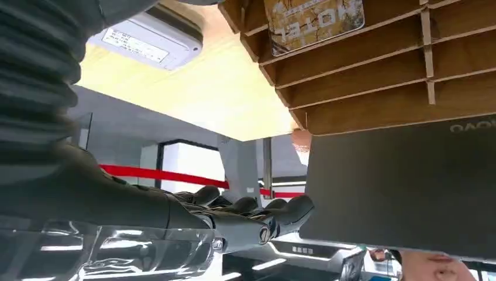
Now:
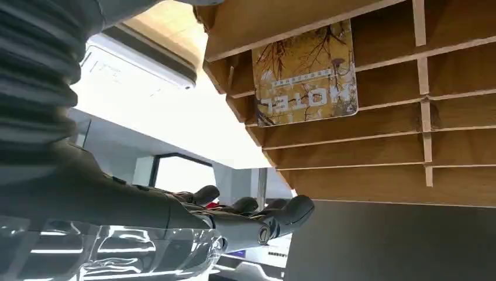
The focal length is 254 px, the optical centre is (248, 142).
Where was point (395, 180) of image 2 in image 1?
[400, 104]
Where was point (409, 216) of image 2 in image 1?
[414, 148]
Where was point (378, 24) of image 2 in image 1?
out of view
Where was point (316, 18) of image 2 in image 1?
out of view
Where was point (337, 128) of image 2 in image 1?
[344, 56]
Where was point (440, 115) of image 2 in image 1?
[439, 26]
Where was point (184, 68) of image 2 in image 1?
[190, 29]
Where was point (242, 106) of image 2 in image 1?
[255, 45]
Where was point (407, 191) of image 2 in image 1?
[411, 112]
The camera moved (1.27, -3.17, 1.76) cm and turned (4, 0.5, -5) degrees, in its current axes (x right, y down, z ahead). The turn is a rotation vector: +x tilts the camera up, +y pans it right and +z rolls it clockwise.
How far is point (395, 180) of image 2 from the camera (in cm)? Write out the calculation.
Match in image 1: (400, 104)
Lens distortion: small
With the camera's turn undone = (400, 104) rotated by (-4, -0.5, 5) degrees = (398, 135)
Parallax in y = 135 − 180 = -45 px
Pixels from centre = 135 − 142 = -7 px
Depth = (focal length × move down − pixels from centre × move ahead) / parallax = (254 × (-3.17) − (-7) × 1.76) / (-45) = (-805.18 − (-12.32)) / (-45) = -792.86 / (-45) = 17.6 cm
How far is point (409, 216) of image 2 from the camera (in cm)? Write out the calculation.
Match in image 1: (414, 148)
Lens distortion: small
With the camera's turn undone = (414, 148) rotated by (-4, -0.5, 5) degrees = (410, 180)
Parallax in y = 180 − 216 = -36 px
Pixels from centre = 180 − 142 = 38 px
Depth = (focal length × move down − pixels from centre × move ahead) / parallax = (254 × (-3.17) − 38 × 1.76) / (-36) = (-805.18 − 66.88) / (-36) = -872.06 / (-36) = 24.2 cm
